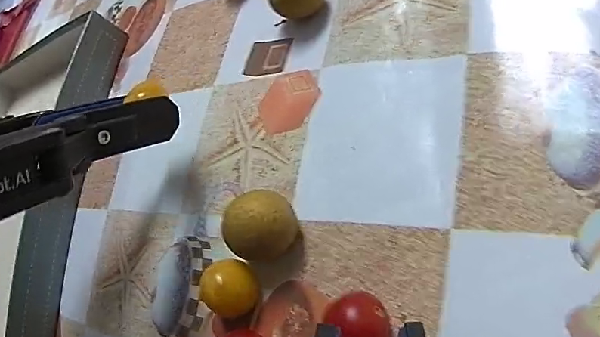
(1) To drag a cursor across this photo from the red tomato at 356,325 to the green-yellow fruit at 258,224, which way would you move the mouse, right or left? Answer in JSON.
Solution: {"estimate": "left"}
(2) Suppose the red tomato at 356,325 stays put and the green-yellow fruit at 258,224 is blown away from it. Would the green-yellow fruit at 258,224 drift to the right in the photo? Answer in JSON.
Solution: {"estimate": "no"}
